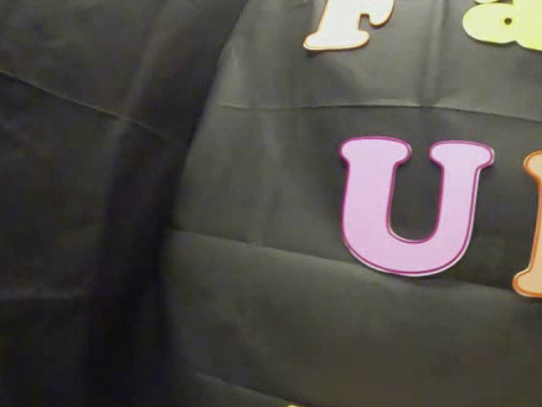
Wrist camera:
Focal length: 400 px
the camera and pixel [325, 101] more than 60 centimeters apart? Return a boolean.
True
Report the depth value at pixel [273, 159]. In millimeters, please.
948 millimeters
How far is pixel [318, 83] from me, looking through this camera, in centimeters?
94.1 centimeters
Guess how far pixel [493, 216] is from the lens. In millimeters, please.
634 millimeters
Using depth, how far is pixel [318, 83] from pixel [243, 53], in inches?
12.7 inches
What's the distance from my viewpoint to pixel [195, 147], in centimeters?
108.2 centimeters
